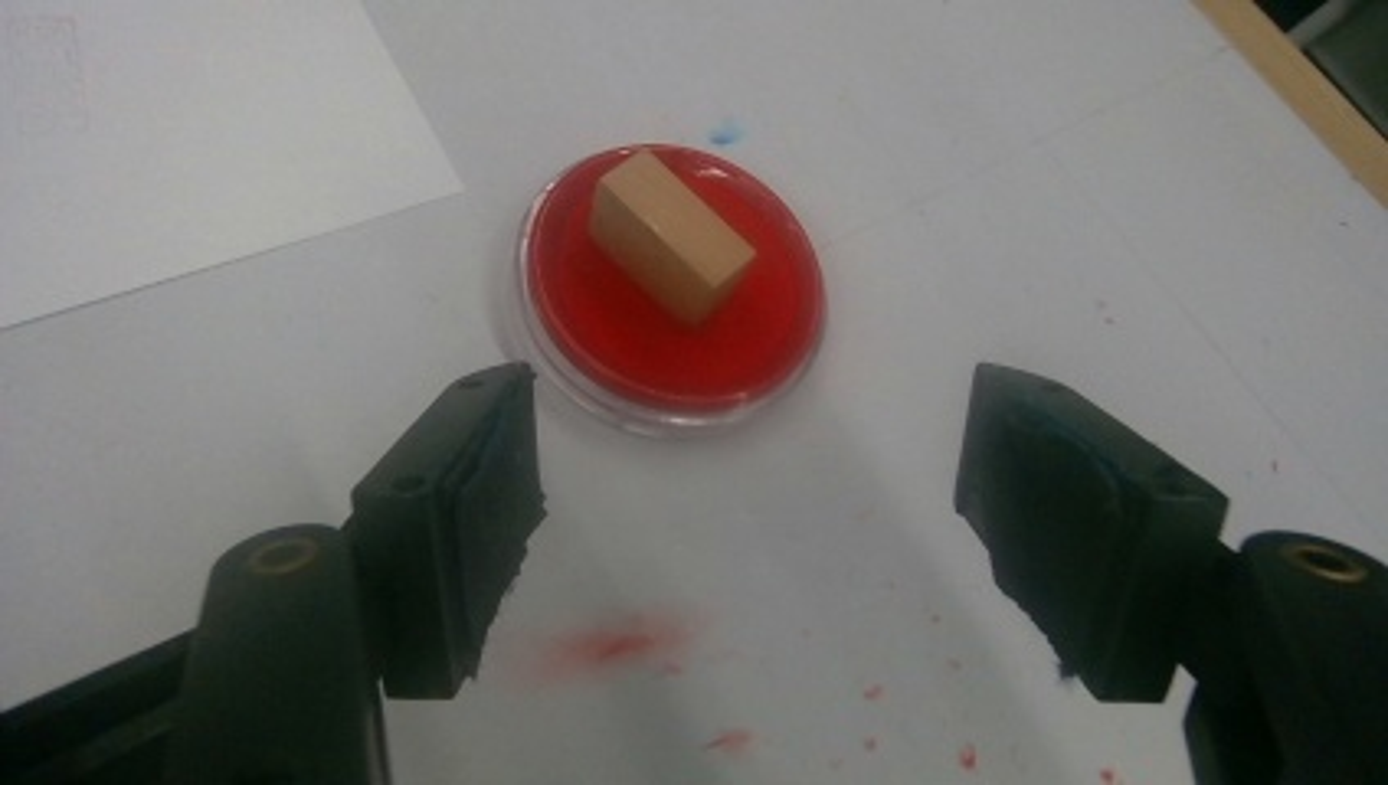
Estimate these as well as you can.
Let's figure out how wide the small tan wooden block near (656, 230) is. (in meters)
0.025 meters
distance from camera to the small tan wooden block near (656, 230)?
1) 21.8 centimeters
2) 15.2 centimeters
2
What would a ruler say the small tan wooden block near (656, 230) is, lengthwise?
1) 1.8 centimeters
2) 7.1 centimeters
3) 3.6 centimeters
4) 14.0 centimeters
3
